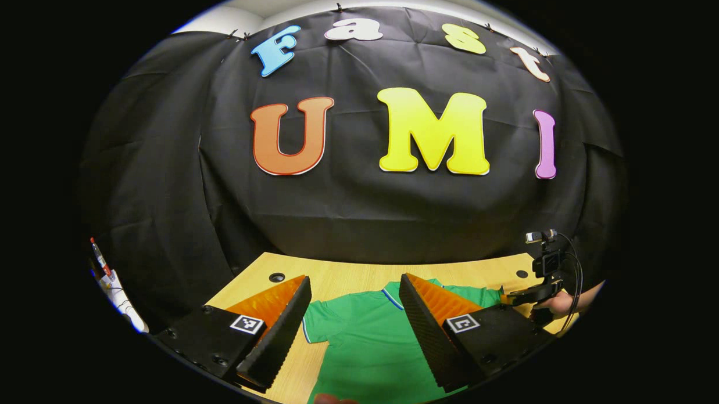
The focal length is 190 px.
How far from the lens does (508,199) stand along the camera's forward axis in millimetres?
485

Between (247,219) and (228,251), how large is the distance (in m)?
0.22

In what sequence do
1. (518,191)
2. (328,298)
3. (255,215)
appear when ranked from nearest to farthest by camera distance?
(328,298), (518,191), (255,215)

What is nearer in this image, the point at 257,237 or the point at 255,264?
the point at 255,264

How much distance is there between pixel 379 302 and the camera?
41.4 cm

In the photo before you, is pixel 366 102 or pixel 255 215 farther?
pixel 255 215

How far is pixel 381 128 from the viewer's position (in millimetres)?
512

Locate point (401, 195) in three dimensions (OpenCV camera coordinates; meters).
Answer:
(0.124, -0.021, 0.542)

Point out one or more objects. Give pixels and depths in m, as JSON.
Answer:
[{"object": "shirt", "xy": [360, 339], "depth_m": 0.288}]

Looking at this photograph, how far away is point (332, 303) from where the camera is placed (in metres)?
0.41

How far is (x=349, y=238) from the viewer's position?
603mm

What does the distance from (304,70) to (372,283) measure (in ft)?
2.84

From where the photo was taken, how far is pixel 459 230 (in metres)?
0.54

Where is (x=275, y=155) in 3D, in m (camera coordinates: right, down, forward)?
(-0.285, -0.180, 0.573)

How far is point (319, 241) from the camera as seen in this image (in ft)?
2.03

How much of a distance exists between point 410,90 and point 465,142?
247 millimetres

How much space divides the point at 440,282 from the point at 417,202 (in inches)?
11.48

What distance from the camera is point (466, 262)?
0.57m
